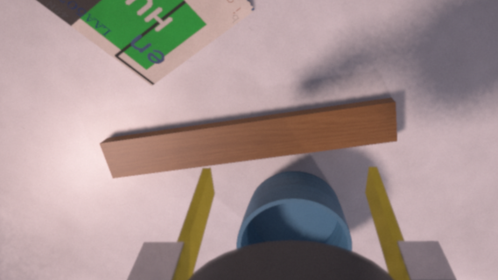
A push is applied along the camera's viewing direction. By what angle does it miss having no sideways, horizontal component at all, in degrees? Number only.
23
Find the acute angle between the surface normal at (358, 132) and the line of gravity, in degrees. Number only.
0
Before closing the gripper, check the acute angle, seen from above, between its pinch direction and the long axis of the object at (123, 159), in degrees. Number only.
8
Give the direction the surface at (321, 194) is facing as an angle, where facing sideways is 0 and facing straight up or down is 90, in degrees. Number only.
4
